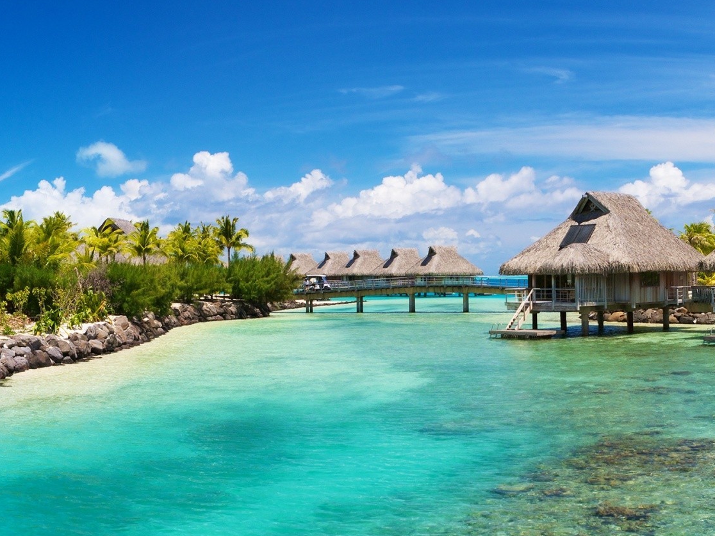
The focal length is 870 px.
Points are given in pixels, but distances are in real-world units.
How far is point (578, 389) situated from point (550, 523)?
8689 millimetres

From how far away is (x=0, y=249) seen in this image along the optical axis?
89.3 feet

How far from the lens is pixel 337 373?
65.7ft

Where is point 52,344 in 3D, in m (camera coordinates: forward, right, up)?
(21.21, -7.45, -1.86)

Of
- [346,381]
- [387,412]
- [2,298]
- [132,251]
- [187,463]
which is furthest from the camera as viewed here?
[132,251]

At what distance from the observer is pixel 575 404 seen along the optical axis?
568 inches

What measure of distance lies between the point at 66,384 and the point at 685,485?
1263cm

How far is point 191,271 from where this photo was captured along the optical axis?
131 ft

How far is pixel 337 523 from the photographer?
8.21 metres

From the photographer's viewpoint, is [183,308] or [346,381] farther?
[183,308]

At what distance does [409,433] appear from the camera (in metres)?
12.4

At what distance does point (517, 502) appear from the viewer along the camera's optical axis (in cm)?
856

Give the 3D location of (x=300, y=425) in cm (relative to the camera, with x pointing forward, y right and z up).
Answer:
(1332, -87, -239)

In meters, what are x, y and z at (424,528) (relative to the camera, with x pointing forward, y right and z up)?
(7.90, 0.60, -2.33)

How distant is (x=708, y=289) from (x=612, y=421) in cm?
1578

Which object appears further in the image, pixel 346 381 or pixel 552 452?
pixel 346 381

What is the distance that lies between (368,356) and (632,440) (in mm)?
12982

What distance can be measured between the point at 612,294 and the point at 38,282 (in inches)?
676

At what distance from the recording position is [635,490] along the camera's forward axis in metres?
8.83

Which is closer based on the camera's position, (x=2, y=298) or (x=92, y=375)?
(x=92, y=375)

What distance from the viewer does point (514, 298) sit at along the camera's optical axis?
250ft

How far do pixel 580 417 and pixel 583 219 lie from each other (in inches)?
649

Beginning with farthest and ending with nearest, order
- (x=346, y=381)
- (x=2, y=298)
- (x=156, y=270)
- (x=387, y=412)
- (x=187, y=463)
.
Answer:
(x=156, y=270)
(x=2, y=298)
(x=346, y=381)
(x=387, y=412)
(x=187, y=463)
